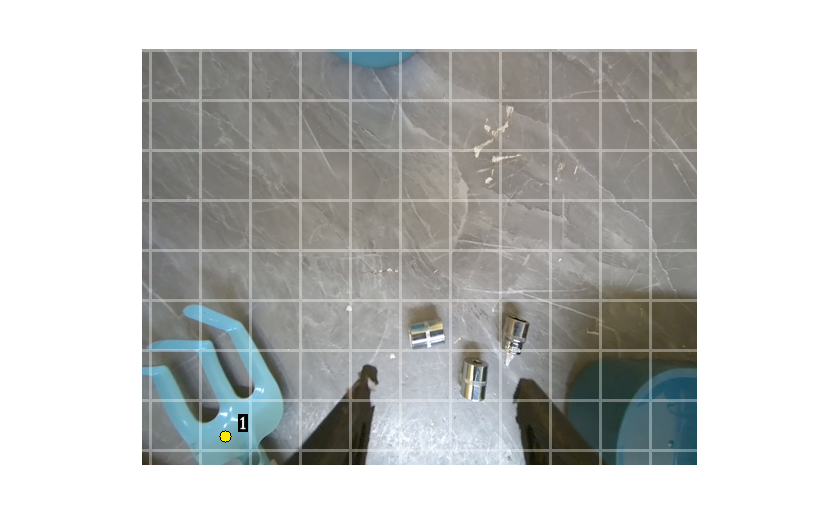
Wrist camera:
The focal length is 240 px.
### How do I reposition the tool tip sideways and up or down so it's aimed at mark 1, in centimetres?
left: 14.7 centimeters and down: 8.9 centimeters

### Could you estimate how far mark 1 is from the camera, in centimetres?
16.4 centimeters

